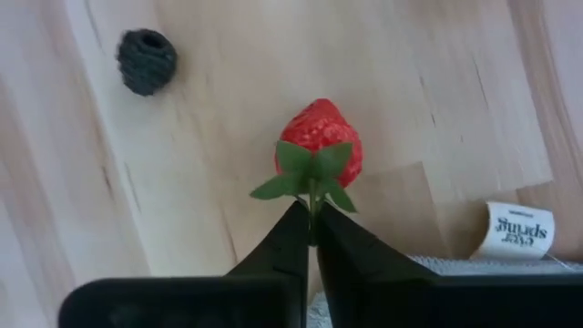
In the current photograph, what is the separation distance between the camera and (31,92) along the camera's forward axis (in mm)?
153

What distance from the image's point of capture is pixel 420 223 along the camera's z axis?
0.403 feet

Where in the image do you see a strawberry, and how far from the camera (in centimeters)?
[320,137], 11.1 centimeters

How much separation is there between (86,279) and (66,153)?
0.220ft

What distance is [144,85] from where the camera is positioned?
12.5 centimetres

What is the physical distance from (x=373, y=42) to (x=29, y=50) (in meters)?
0.170

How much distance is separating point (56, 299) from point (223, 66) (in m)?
0.158

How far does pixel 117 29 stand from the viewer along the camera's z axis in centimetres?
14.0

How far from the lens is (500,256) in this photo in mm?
112

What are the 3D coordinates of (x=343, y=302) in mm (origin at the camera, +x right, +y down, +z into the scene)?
(13, 35, 73)

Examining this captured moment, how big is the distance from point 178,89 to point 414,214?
118 mm

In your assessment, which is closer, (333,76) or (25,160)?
(333,76)

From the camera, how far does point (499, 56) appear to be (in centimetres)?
11.1

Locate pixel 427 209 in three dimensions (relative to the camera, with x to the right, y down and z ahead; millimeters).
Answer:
(56, 19, 122)

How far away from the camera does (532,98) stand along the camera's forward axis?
0.363 ft

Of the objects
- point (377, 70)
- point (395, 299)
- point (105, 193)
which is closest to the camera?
point (395, 299)

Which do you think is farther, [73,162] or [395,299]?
[73,162]

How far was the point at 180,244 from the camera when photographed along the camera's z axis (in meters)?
0.145
